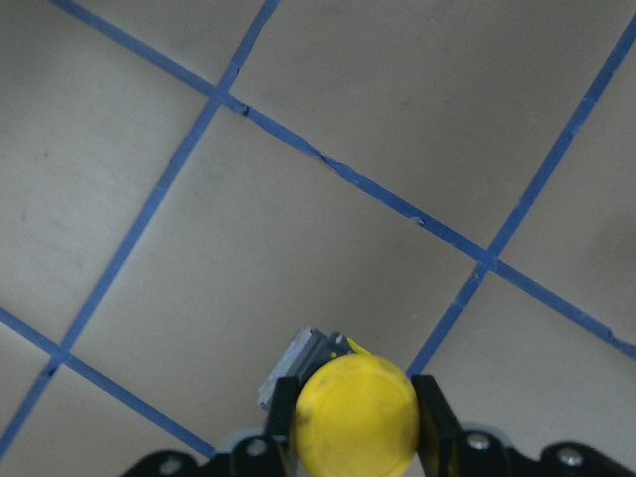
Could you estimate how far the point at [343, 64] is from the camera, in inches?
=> Depth: 13.4in.
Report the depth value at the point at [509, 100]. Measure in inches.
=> Roughly 13.1in.
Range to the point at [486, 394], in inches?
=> Its depth is about 13.7in.
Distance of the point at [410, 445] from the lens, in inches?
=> Depth: 5.4in.
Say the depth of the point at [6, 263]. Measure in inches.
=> Approximately 14.5in.
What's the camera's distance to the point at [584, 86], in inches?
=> It's about 13.0in away.
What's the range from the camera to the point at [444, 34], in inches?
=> I'd estimate 13.1in.
